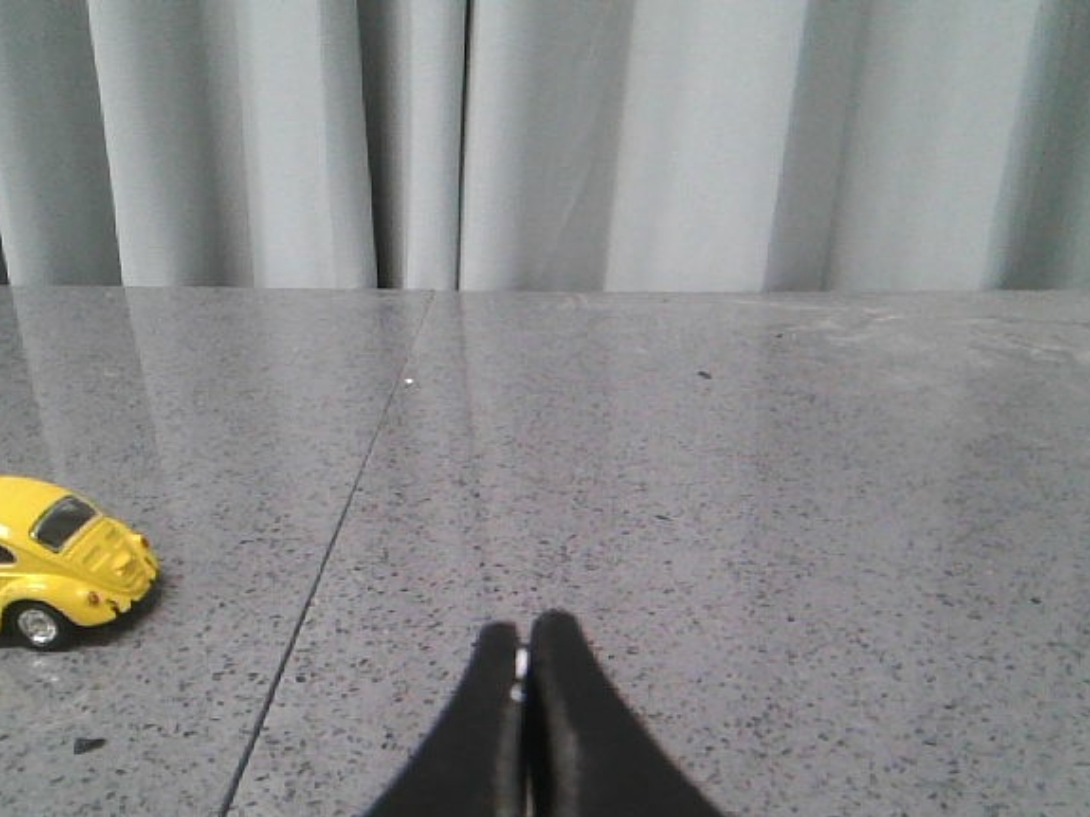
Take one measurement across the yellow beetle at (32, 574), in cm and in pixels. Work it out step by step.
Real size ≈ 4.8 cm
Edge pixels: (21, 635), (51, 482)
Apparent size = √((51 − 21)² + (635 − 482)²) = 156 px
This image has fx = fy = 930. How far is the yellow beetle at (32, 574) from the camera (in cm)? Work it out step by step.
Depth = focal length × real size ÷ apparent size = 930 × 4.8 ÷ 156 = 28.6 cm
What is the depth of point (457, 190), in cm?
66.5
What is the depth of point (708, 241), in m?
0.68
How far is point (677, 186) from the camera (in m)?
0.67
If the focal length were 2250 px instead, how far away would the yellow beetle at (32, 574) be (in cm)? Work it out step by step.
Depth = focal length × real size ÷ apparent size = 2250 × 4.8 ÷ 156 = 69.2 cm
